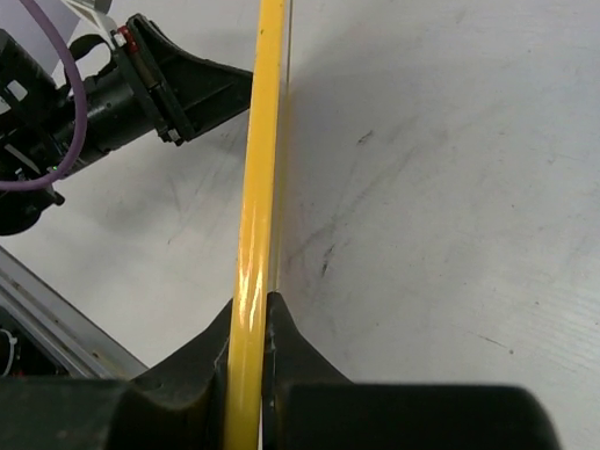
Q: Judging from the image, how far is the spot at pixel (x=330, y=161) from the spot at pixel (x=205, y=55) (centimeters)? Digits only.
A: 24.6
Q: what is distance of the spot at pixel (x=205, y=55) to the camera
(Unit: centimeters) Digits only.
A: 54.7
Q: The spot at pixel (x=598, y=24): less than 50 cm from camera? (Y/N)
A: Y.
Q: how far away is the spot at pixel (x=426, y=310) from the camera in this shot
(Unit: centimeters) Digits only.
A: 32.3
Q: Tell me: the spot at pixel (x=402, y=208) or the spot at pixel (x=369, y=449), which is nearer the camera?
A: spot at pixel (x=369, y=449)
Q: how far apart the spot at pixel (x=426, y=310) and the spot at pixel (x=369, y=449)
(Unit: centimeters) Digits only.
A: 30.9
